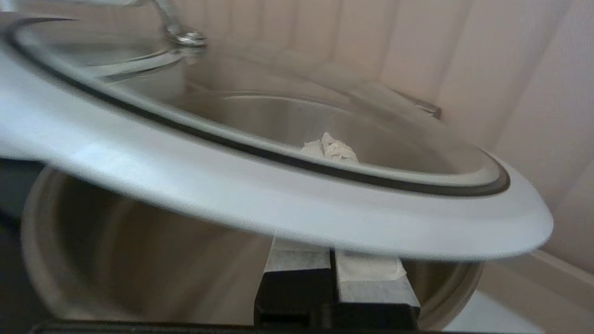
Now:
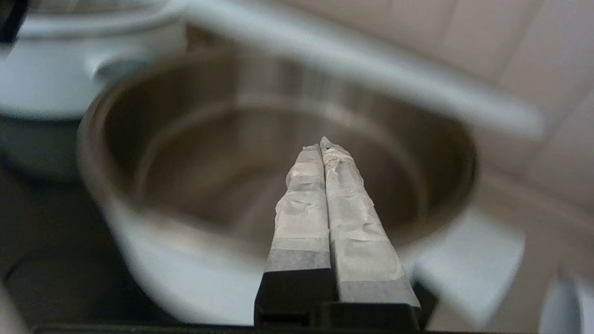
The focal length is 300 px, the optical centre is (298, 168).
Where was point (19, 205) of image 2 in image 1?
out of view
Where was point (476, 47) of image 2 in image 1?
[474, 100]
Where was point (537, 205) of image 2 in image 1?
[549, 269]
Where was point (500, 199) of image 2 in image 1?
[507, 260]
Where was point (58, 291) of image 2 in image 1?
out of view
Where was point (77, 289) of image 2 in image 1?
out of view
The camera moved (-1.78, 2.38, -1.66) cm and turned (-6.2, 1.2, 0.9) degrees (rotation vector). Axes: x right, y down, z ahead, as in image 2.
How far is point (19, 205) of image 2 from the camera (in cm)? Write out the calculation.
Same point in image 1: out of view, so can't triangulate
Depth by eye ≈ 28.0 cm
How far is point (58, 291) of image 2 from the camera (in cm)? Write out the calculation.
Same point in image 1: out of view, so can't triangulate
Depth by eye ≈ 22.1 cm
